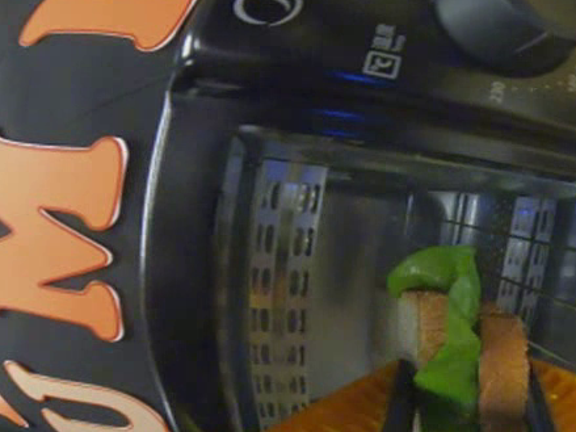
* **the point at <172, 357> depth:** 107 millimetres.
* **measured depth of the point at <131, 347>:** 569 millimetres.
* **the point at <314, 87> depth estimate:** 94 millimetres.
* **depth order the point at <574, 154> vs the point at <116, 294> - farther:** The point at <116, 294>.
